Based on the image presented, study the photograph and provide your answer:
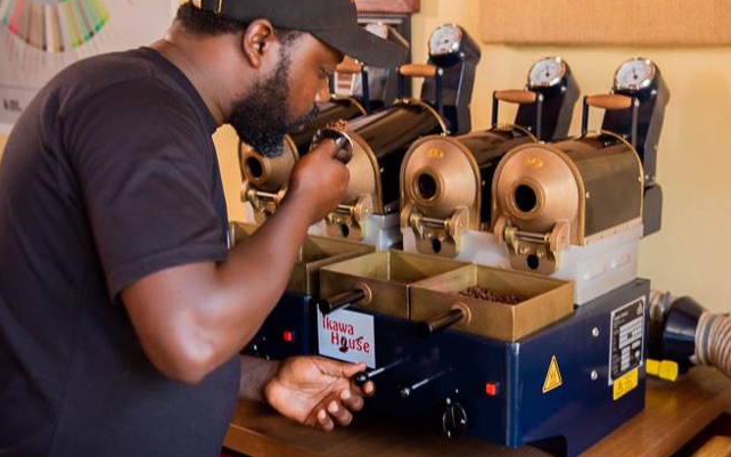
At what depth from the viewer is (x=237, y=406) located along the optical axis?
1.64m

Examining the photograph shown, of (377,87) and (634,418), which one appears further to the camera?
(377,87)

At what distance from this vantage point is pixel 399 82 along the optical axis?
190 centimetres

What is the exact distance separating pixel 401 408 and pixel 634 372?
39 cm

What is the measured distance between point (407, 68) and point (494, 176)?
0.38 metres

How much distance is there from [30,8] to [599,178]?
2.11m

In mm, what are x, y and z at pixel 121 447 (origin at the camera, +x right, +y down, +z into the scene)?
(-281, 252, 1103)

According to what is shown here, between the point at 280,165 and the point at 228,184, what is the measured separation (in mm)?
839

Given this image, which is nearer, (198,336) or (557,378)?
(198,336)

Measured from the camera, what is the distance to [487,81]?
6.40 feet

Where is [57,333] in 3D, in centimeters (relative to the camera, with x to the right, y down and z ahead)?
(-34, 12, 107)

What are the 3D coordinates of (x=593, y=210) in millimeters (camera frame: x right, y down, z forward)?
(336, -27, 1377)

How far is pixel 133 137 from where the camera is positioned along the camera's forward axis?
948 millimetres

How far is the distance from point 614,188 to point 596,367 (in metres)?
0.27

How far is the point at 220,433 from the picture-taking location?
47.5 inches

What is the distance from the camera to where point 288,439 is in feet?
4.89

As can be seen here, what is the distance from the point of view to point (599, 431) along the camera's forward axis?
143 centimetres

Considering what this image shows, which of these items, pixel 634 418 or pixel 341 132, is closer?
pixel 341 132

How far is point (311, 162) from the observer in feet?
3.89

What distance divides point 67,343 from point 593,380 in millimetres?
757

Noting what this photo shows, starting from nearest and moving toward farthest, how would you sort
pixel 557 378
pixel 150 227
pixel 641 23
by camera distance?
1. pixel 150 227
2. pixel 557 378
3. pixel 641 23

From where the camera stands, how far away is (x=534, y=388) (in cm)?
129

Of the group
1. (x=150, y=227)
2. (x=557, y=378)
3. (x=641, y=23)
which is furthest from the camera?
(x=641, y=23)
